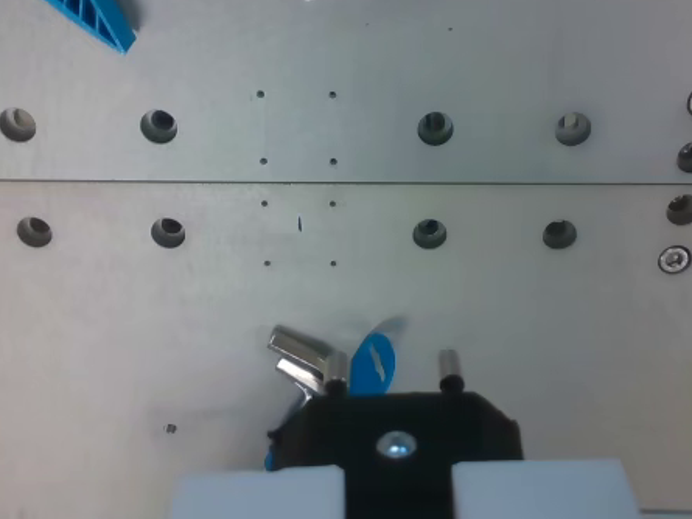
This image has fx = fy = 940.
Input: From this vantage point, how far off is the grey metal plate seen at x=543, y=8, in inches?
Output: 17.6 inches
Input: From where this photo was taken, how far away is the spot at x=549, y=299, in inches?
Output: 20.7 inches
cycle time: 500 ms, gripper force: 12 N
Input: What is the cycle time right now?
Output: 500 ms
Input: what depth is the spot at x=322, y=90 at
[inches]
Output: 18.5 inches
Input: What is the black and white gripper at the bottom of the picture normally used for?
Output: It is normally used for grasping and holding objects so a robot can move them.
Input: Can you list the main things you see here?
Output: Metal plates with holes, a gripper, blue pieces, a shiny metal part, screws
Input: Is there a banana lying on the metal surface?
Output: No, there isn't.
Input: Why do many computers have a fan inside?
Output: The fan moves air through the computer to keep its parts from overheating.
